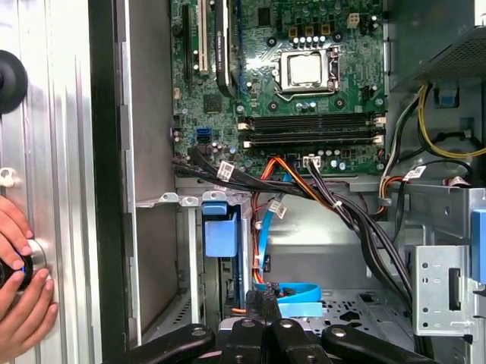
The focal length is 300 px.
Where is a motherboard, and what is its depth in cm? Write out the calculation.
Position in the image: (277, 77)
Edge pixels: (173, 87), (384, 87)
Size in the image = 384 − 173 = 211 px
Physical size ≈ 24.4 cm
Distance from the camera = focal length × physical size ÷ size in the image = 300 × 24.4 ÷ 211 = 34.7 cm
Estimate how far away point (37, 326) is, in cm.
38.6
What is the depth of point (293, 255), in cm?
36.8
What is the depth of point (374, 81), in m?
0.336
